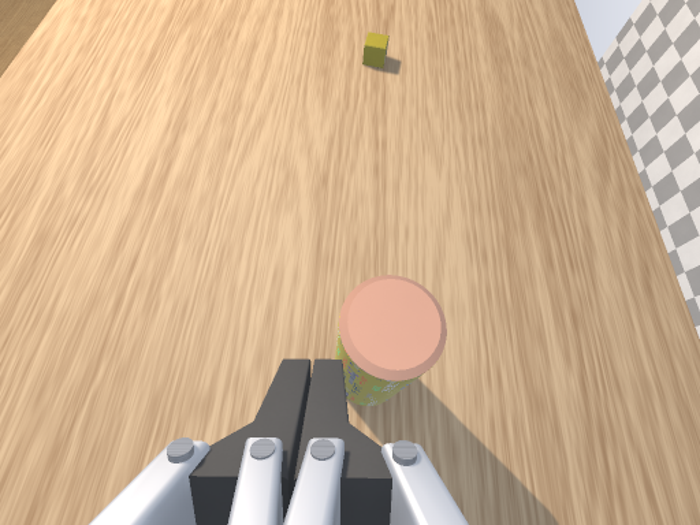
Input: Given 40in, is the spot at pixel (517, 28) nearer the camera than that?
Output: yep
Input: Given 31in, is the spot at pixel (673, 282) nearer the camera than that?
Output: yep
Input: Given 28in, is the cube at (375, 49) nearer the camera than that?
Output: yep
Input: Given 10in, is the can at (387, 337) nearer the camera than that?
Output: yep
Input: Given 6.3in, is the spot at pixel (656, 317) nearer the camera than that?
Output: nope
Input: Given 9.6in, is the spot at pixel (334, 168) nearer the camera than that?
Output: nope
